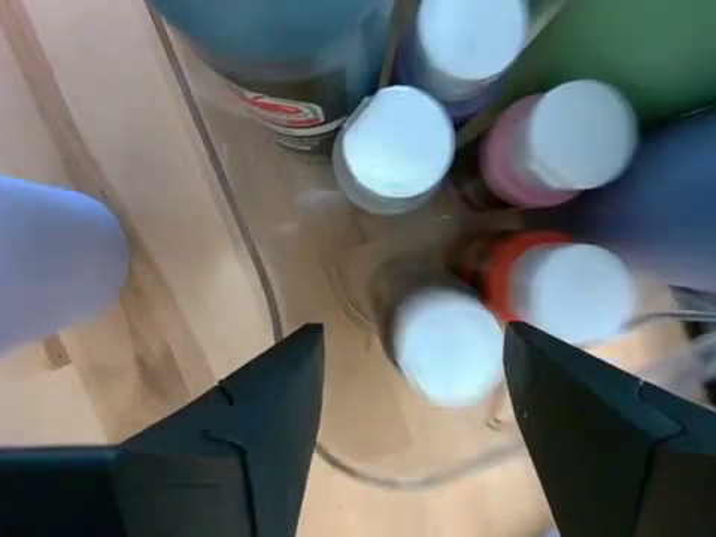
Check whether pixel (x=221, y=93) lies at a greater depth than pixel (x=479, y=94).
yes
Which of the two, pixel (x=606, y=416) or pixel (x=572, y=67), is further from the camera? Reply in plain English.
Of pixel (x=606, y=416) and pixel (x=572, y=67), the one with the larger depth is pixel (x=572, y=67).
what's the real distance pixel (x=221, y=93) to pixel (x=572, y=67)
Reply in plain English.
The 3D distance between pixel (x=221, y=93) and pixel (x=572, y=67) comes to 14.7 centimetres.
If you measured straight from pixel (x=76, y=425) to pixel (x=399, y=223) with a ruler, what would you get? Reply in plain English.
A straight line from pixel (x=76, y=425) to pixel (x=399, y=223) would be 17.6 centimetres long.
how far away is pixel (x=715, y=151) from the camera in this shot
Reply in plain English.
Along the camera's viewing axis, pixel (x=715, y=151) is 10.0 centimetres out.
